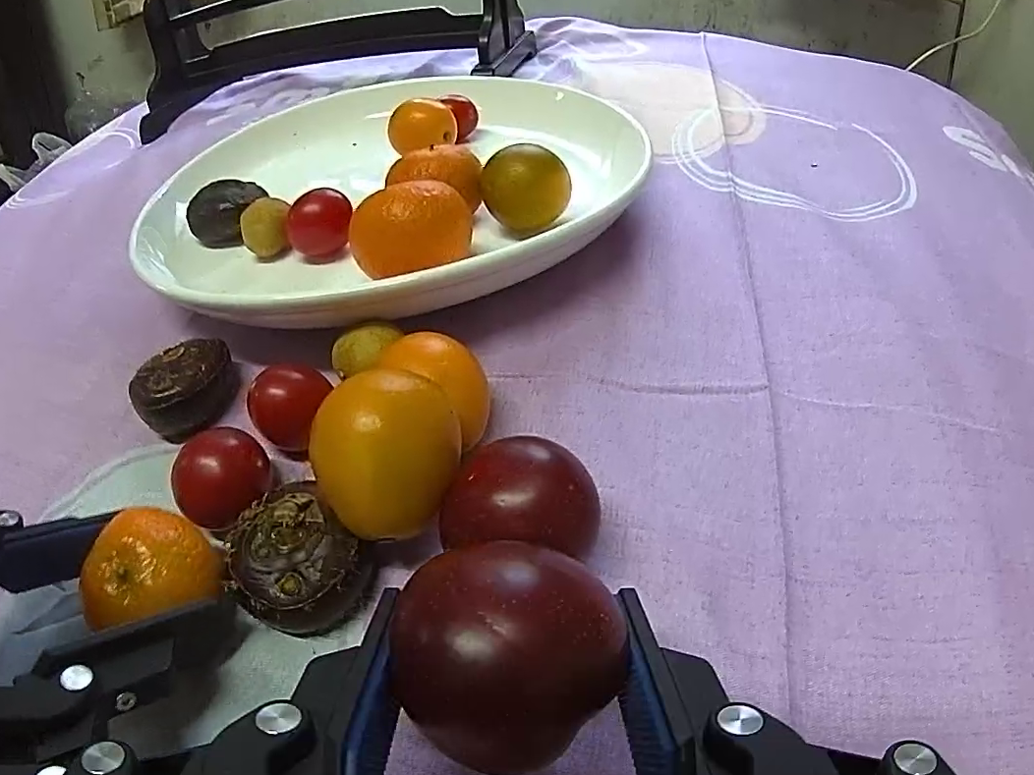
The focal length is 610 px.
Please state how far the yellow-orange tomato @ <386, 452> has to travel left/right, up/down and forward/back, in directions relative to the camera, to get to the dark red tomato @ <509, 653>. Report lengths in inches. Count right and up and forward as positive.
1.1, -1.2, -1.8
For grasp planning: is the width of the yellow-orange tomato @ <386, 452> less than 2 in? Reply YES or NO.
YES
